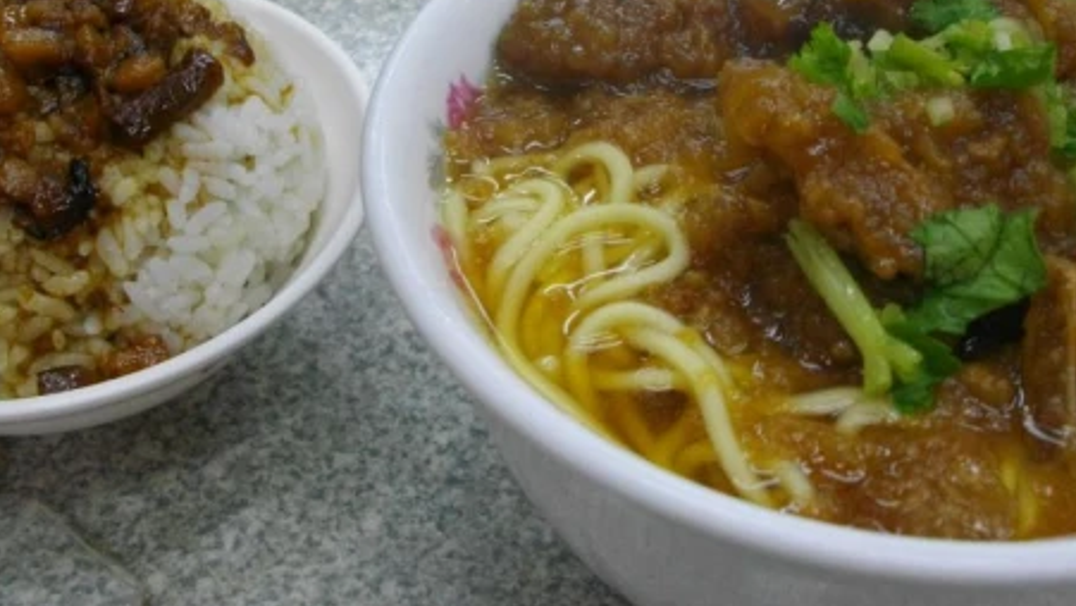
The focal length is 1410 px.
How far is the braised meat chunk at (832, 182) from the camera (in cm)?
25.1
